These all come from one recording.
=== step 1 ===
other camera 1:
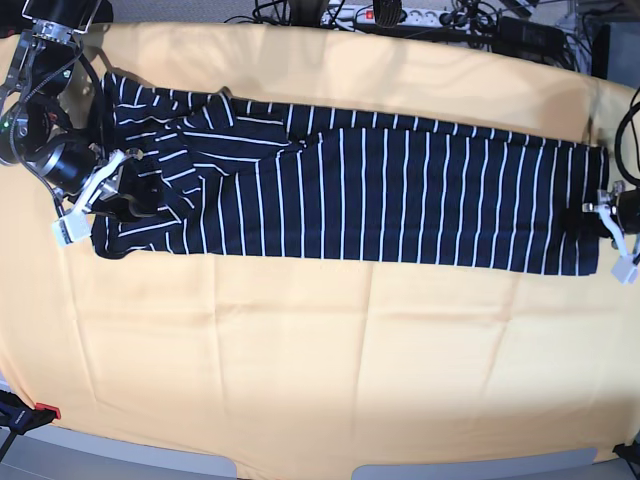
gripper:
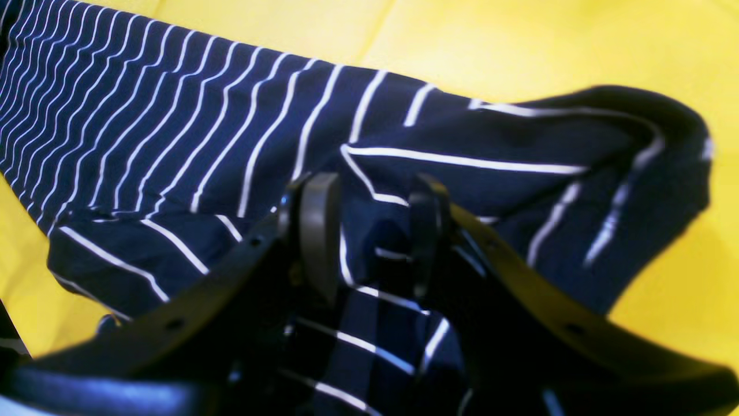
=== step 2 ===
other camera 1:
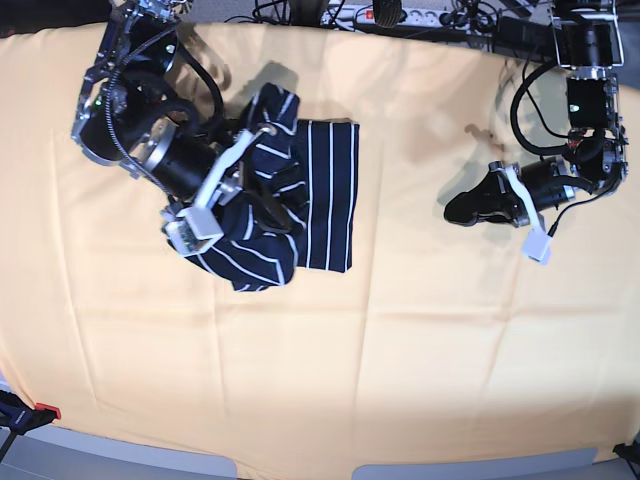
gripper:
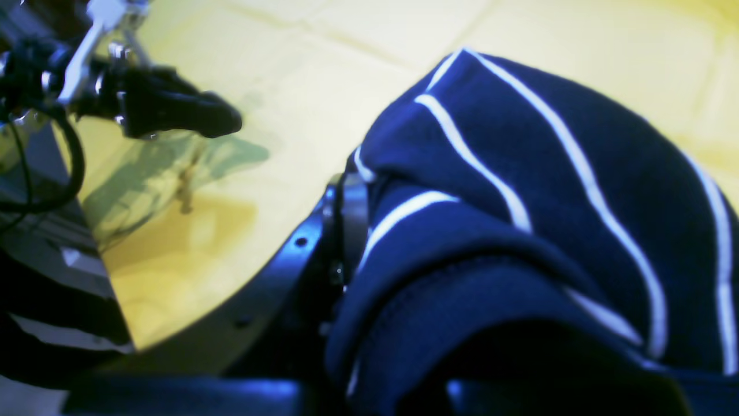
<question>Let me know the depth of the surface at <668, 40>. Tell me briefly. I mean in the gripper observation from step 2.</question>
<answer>The depth of the surface at <668, 40> is 28 cm.</answer>
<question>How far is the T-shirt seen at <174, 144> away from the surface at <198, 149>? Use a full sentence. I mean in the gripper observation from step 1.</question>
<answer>From the T-shirt seen at <174, 144> to the surface at <198, 149> it is 3 cm.</answer>
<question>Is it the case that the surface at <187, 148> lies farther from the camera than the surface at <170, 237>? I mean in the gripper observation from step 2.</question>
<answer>yep</answer>
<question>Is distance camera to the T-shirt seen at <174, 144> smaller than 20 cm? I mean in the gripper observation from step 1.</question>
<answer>nope</answer>
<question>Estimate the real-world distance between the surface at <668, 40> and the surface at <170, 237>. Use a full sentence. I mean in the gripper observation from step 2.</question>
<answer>The surface at <170, 237> lies at a distance from the surface at <668, 40> of about 52 cm.</answer>
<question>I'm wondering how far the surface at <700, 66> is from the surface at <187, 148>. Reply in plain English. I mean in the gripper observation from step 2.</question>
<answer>Straight-line distance, the surface at <187, 148> to the surface at <700, 66>: 53 cm.</answer>
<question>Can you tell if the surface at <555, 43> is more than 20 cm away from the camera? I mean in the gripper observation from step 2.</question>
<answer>yep</answer>
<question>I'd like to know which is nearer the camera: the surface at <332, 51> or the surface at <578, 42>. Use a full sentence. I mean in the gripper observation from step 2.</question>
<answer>Looking at the surface at <332, 51> and the surface at <578, 42>, what sits nearer the lens is the surface at <578, 42>.</answer>
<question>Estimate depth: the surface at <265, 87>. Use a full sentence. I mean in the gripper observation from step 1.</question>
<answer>The surface at <265, 87> has a depth from the camera of 22 cm.</answer>
